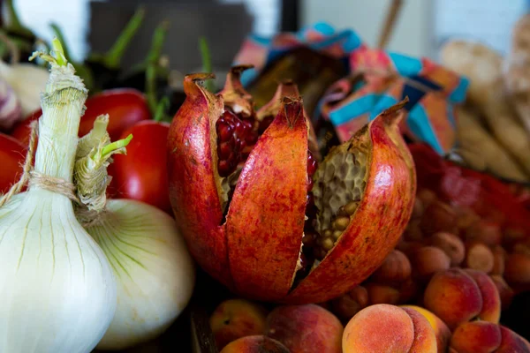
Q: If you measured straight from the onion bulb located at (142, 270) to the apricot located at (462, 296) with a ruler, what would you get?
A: 14.6 centimetres
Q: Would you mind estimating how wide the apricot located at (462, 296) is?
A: 3.5 centimetres
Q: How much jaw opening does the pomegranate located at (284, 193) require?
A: 10.7 centimetres
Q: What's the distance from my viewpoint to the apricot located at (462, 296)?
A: 33.4 centimetres
